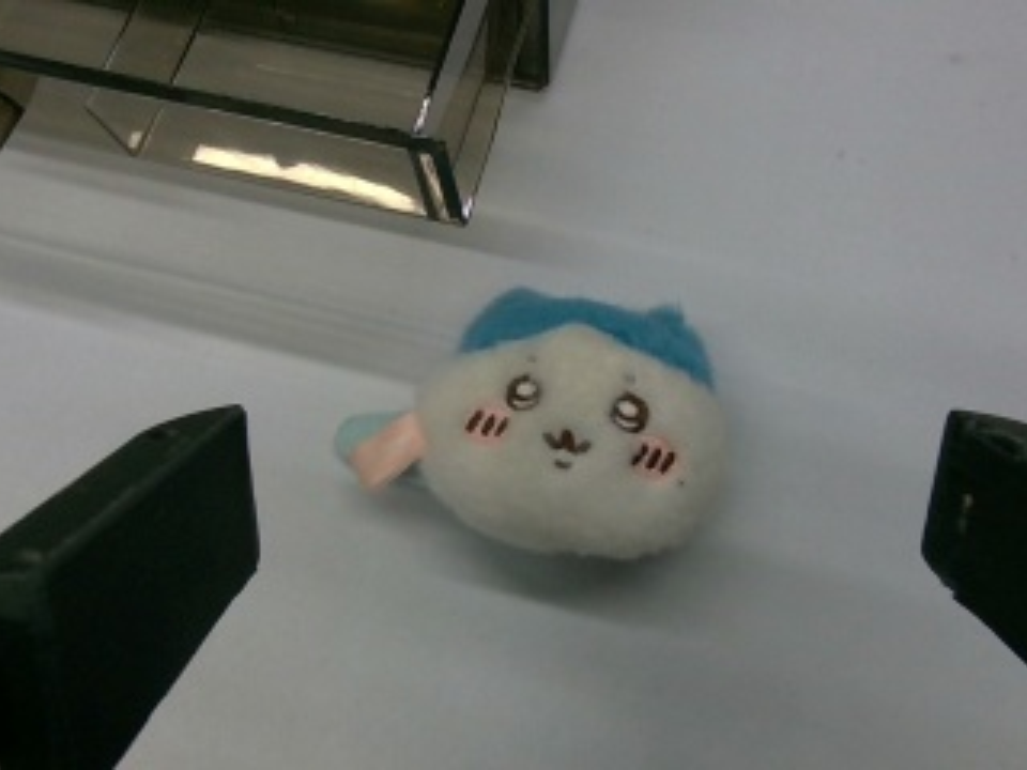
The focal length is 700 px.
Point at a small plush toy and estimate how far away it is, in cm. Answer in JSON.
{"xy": [556, 437], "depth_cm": 13.0}
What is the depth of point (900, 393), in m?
0.167
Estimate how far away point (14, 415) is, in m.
0.171
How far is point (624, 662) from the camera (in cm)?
14.7
